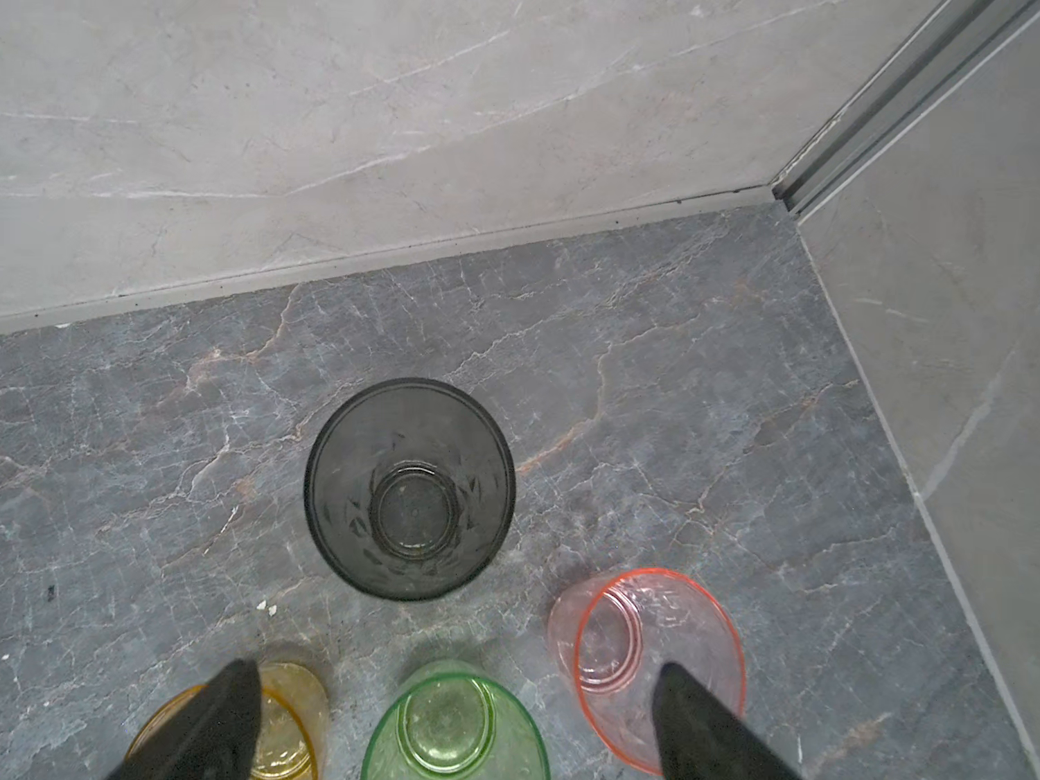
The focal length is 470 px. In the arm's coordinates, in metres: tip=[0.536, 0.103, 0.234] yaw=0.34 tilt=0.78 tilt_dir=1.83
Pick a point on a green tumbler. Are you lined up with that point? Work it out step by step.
Green tumbler: at (456, 769)
Spot straight below the gripper: (437, 610)
Gap right in the image ~ 0.014 m
Gap up in the image ~ -0.083 m
Image right, in the arm's axes = (cos(yaw), sin(yaw)) = (cos(0.34), sin(0.34)) = (0.943, 0.333)
Image up, in the arm's axes = (-sin(yaw), cos(yaw)) = (-0.333, 0.943)
Move = gap right * image right + gap up * image up = 0.014 * (0.943, 0.333) + (-0.083) * (-0.333, 0.943) = (0.041, -0.074) m
Goal = tip + move = (0.536, 0.103) + (0.041, -0.074) = (0.577, 0.029) m
Distance to move = sqrt(0.041**2 + (-0.074)**2) = 0.085 m
Lined up (within 0.02 m)? 0.085 >= 0.02, so no
